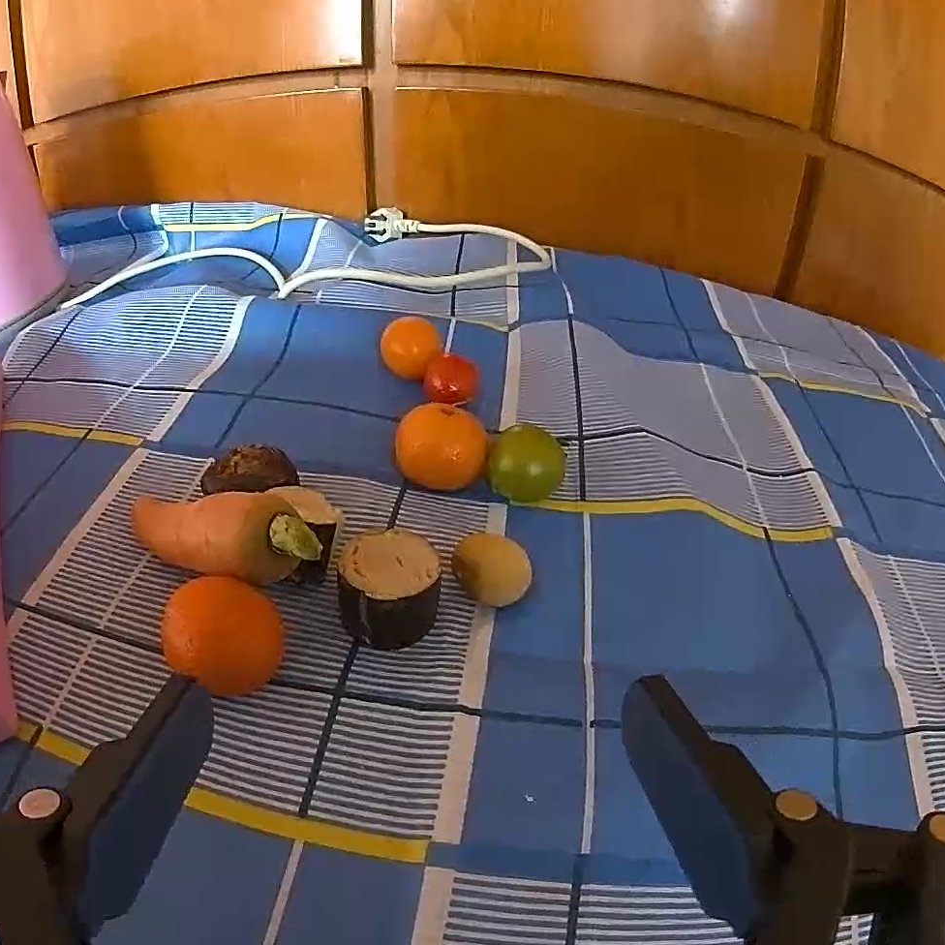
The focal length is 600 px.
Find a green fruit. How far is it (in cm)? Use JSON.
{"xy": [528, 463], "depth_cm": 24.1}
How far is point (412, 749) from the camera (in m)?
0.166
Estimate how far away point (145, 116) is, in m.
0.428
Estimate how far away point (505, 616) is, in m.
0.207
